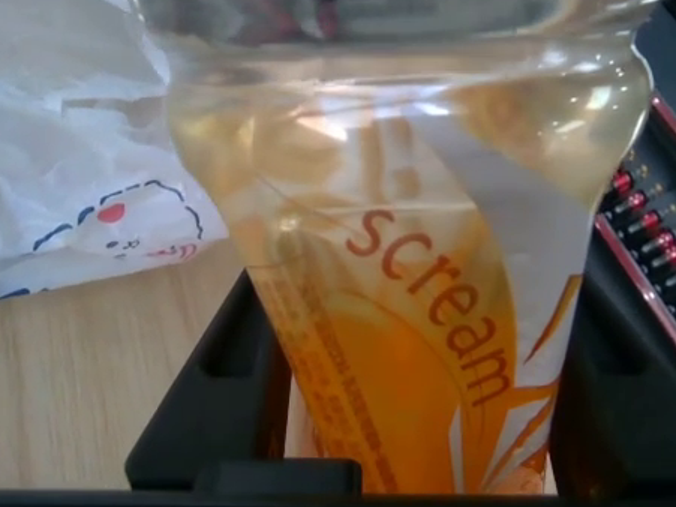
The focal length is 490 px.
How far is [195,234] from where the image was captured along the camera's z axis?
220 millimetres

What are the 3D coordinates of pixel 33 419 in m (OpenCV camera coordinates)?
(-0.111, 0.061, 0.187)

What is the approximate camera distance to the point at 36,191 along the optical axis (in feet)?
0.514

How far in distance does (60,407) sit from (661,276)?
199.7cm

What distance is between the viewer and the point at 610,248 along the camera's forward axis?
180.3 cm

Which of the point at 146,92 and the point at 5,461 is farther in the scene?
the point at 146,92

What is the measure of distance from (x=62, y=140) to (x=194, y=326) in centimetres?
14.4

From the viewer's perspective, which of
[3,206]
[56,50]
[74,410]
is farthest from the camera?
[56,50]

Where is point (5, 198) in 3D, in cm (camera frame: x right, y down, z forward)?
(-9.9, -1.6, 15.2)

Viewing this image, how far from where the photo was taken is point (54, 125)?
16.1cm

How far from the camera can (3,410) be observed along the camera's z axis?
18.2 cm

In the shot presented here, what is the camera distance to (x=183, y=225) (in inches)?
8.20

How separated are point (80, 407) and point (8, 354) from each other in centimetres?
3.3

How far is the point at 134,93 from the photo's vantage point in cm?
29.2

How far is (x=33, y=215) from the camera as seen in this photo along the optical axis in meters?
0.160

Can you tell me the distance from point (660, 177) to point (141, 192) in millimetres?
2272

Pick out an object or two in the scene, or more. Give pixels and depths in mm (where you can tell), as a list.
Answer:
- bag (15, 156): 151 mm
- bottle (409, 291)

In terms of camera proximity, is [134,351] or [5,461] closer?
[5,461]
